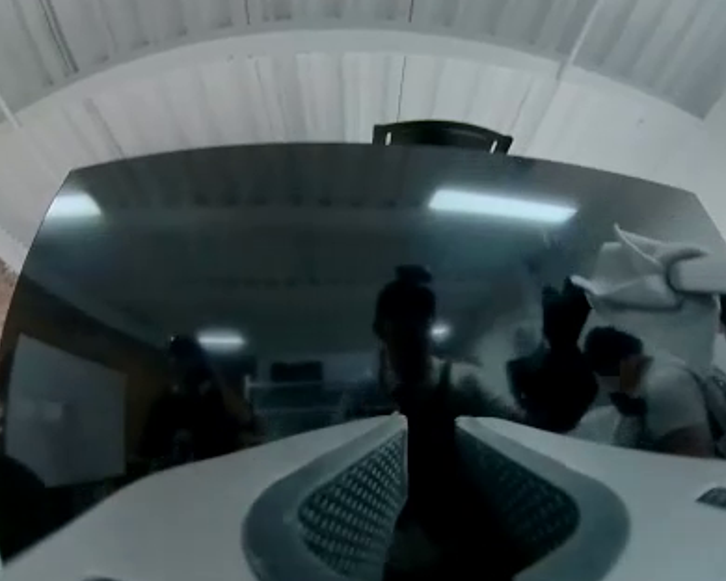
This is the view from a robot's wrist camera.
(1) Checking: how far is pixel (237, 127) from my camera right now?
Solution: About 71.5 in from the camera.
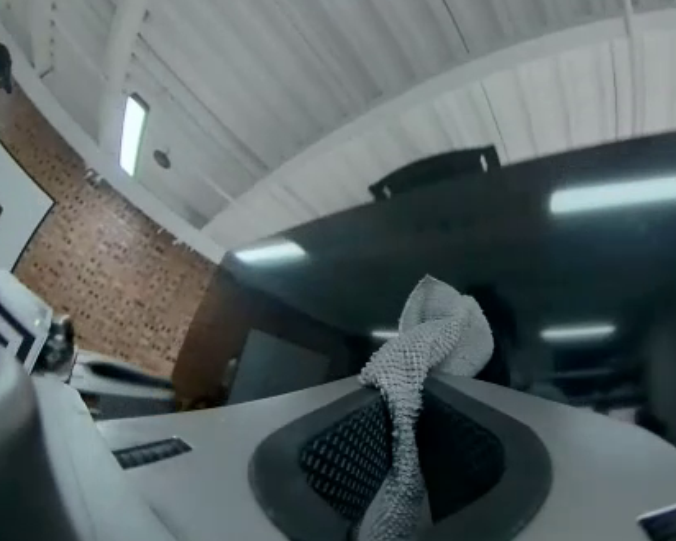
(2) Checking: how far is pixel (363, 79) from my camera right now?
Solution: About 54.0 in from the camera.
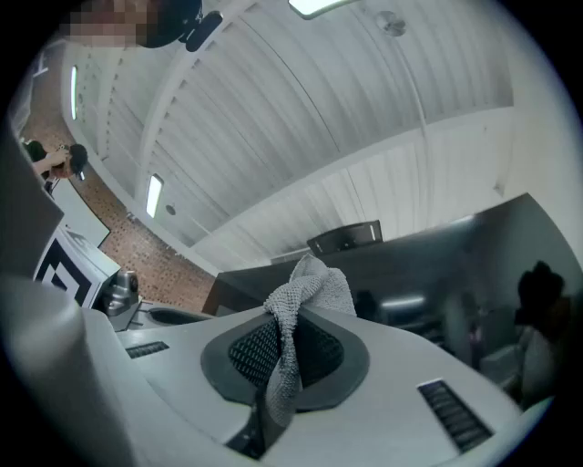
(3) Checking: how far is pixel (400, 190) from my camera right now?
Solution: About 56.5 in from the camera.
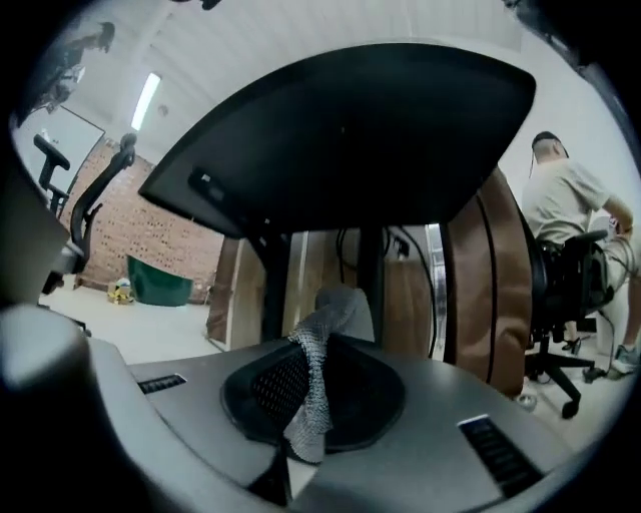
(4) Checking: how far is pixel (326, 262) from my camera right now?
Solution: About 17.8 in from the camera.
